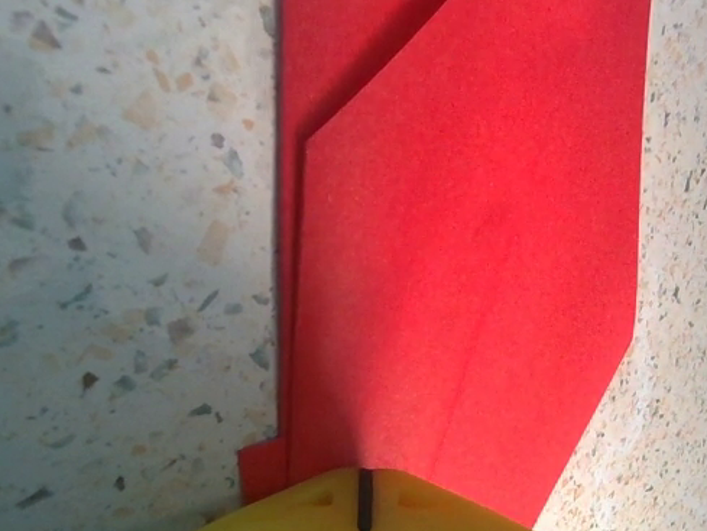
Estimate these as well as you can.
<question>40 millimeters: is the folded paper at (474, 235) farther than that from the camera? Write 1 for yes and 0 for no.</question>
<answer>1</answer>
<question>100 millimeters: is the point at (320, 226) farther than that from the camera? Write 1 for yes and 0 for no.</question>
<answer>0</answer>
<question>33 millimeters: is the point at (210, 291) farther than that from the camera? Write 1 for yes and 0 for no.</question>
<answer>1</answer>
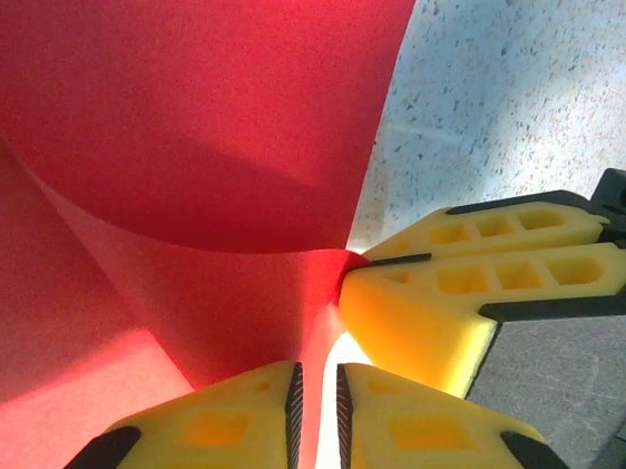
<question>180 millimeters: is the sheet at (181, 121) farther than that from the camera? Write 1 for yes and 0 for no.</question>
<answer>0</answer>
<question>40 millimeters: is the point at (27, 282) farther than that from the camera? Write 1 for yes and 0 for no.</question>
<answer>1</answer>
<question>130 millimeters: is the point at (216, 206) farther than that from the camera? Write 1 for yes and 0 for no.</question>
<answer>0</answer>
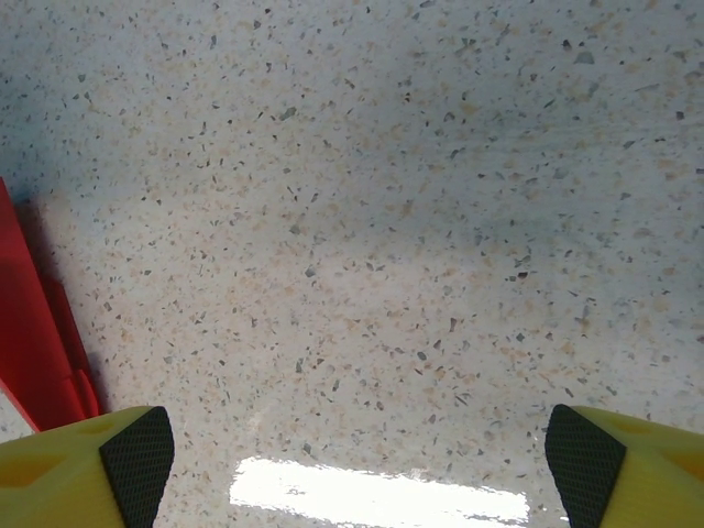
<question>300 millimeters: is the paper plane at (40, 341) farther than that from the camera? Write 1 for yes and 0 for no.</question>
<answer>0</answer>
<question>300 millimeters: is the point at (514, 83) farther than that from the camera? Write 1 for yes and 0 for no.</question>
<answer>0</answer>
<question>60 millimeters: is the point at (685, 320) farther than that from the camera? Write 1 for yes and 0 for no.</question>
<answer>1</answer>
